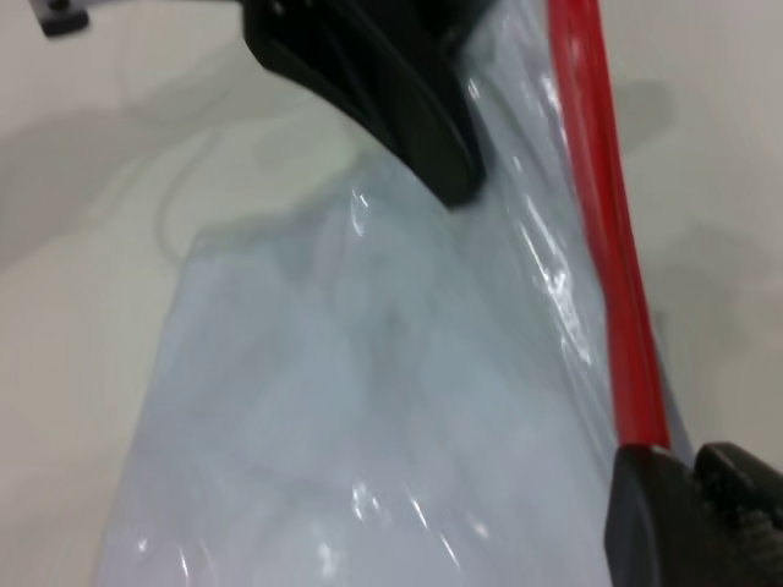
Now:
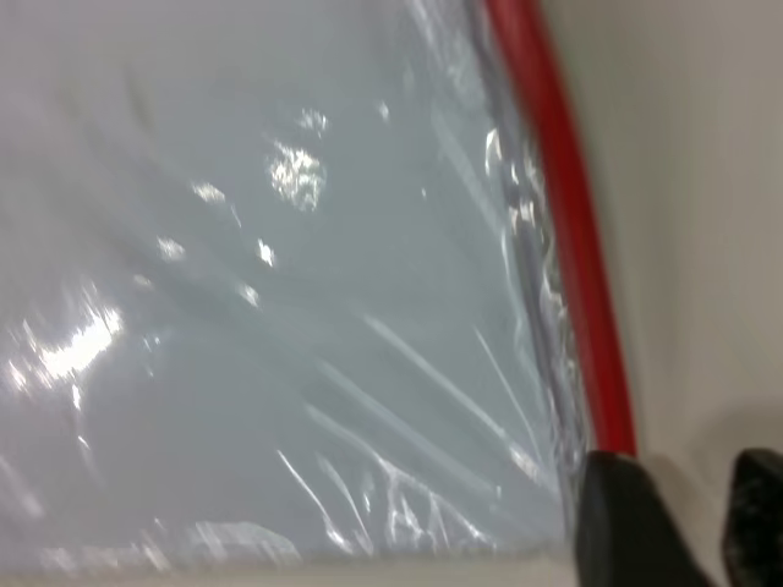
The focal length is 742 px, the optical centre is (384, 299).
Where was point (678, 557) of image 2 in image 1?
on the gripper
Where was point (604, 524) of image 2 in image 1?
on the gripper
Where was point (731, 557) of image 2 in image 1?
on the gripper
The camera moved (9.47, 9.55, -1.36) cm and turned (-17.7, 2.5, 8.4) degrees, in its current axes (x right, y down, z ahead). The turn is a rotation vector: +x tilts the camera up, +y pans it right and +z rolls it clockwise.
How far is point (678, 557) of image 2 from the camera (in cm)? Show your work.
Same point in image 1: it moves with the camera, so can't triangulate
Depth by eye: about 9.1 cm
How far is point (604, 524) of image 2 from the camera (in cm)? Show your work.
Same point in image 1: it moves with the camera, so can't triangulate
Depth by eye: about 9.9 cm
